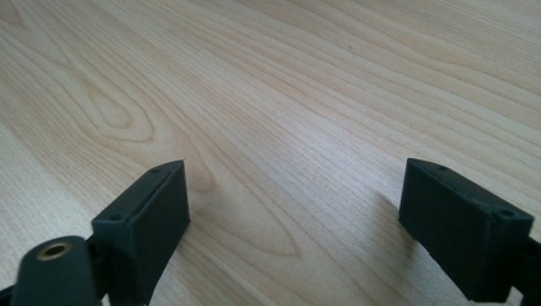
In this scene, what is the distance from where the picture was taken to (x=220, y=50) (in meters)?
0.15

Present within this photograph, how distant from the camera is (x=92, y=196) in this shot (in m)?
0.10

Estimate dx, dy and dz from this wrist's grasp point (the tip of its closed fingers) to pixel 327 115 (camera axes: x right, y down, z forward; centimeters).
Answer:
(1.7, -2.3, 1.2)

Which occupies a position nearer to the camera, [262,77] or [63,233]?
[63,233]

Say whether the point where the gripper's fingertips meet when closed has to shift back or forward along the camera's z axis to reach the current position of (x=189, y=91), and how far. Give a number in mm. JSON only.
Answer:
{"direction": "forward", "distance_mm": 19}

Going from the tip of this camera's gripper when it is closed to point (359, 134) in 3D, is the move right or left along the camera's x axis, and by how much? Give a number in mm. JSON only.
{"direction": "right", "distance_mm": 30}

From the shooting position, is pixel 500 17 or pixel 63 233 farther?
pixel 500 17

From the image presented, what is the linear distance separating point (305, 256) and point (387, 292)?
28 mm

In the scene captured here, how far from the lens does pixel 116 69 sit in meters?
0.14

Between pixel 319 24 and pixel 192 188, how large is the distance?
4.51 inches

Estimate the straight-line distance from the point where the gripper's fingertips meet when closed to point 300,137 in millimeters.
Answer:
15

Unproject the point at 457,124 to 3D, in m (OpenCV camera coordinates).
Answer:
(0.083, -0.013, 0.122)

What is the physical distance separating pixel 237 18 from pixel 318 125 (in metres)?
0.09

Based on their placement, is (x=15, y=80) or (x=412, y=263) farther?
(x=15, y=80)

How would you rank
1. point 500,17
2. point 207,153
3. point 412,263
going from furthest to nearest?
point 500,17, point 207,153, point 412,263

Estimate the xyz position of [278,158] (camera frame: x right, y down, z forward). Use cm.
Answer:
(0.4, 0.2, 11.4)

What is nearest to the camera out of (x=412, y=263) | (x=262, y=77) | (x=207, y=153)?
(x=412, y=263)

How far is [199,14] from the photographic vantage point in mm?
161

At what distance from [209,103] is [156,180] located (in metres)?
0.06

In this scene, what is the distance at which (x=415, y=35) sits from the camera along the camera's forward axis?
15.2cm

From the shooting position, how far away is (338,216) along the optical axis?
102 millimetres

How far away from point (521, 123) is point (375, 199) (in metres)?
0.08

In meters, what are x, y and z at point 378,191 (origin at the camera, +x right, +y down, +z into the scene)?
(0.042, 0.015, 0.106)

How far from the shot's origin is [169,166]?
0.08 m

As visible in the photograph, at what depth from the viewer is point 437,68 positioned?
0.457 ft

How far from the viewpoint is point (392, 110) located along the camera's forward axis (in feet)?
0.41

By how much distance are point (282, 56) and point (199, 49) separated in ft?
0.14
